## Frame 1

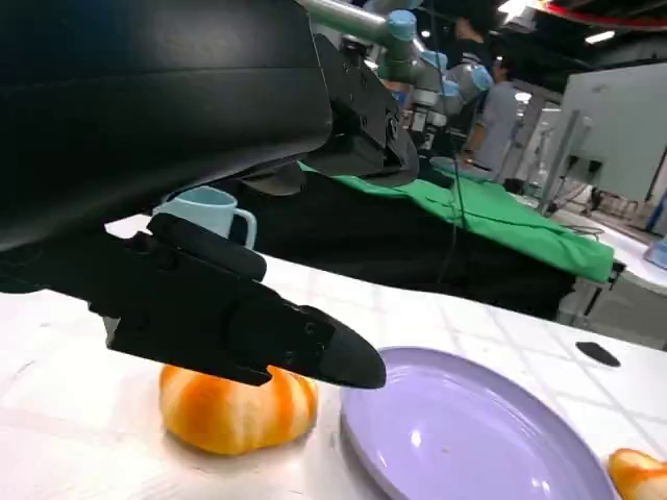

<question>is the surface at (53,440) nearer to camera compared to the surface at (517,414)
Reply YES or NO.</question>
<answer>YES</answer>
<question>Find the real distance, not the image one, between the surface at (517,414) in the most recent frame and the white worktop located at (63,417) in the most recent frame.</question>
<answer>about 34.2 cm</answer>
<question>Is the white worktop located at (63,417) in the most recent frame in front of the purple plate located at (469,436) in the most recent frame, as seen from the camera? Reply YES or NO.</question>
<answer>YES</answer>
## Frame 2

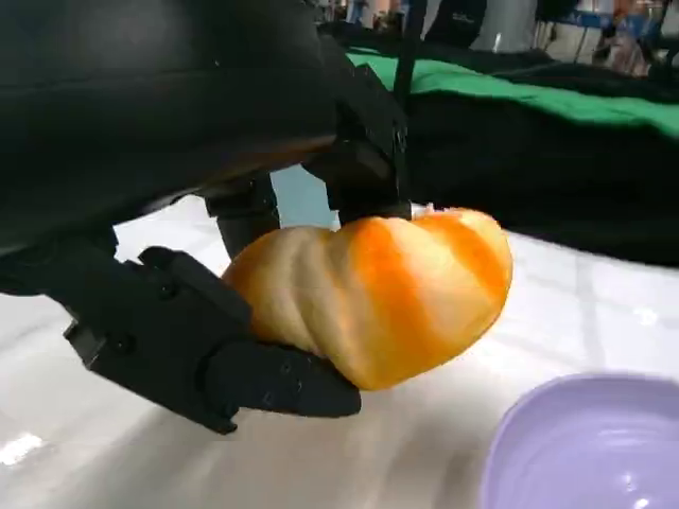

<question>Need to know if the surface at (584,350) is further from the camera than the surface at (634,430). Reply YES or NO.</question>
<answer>YES</answer>
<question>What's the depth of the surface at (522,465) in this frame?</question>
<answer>about 14.9 cm</answer>
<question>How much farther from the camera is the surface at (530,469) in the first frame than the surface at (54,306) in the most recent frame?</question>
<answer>8.3 cm</answer>
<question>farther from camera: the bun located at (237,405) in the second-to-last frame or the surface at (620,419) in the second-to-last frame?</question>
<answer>the surface at (620,419) in the second-to-last frame</answer>
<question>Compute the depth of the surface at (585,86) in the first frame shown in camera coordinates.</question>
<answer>about 129.9 cm</answer>
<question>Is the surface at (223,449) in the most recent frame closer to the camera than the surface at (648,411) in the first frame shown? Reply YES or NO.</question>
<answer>YES</answer>
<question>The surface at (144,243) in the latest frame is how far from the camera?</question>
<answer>about 29.7 cm</answer>
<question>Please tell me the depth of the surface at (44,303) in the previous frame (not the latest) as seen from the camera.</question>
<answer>about 33.8 cm</answer>
